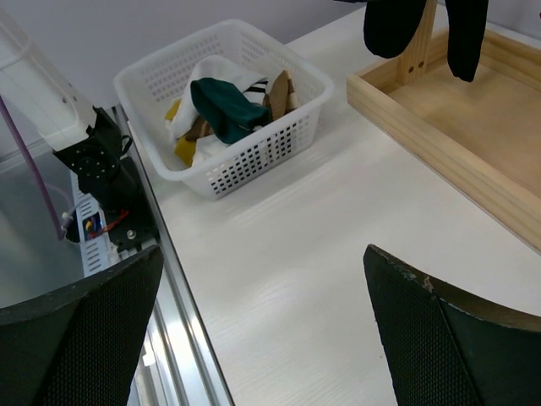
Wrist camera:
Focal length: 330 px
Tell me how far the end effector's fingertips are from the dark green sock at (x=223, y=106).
37.3cm.
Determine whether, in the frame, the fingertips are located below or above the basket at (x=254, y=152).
Below.
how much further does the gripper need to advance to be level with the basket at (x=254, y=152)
26.2cm.
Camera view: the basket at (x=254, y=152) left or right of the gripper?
Left.
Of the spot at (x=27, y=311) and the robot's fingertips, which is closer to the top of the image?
The robot's fingertips.
